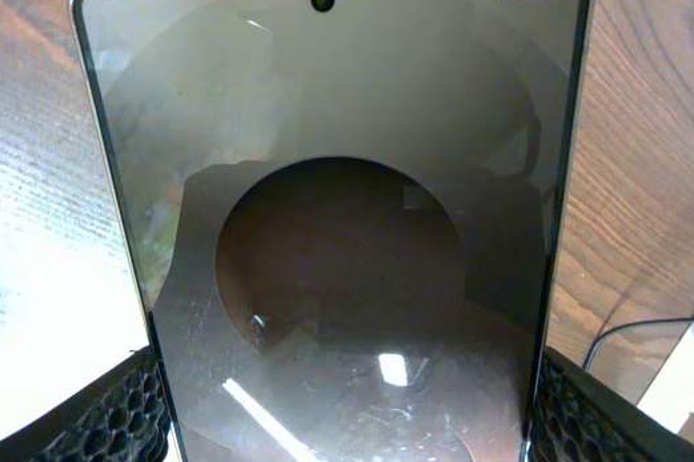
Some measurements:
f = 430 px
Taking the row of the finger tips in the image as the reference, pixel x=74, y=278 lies above it.
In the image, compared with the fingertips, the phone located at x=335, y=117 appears higher.
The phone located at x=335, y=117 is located 2 in from the end effector's fingertips.
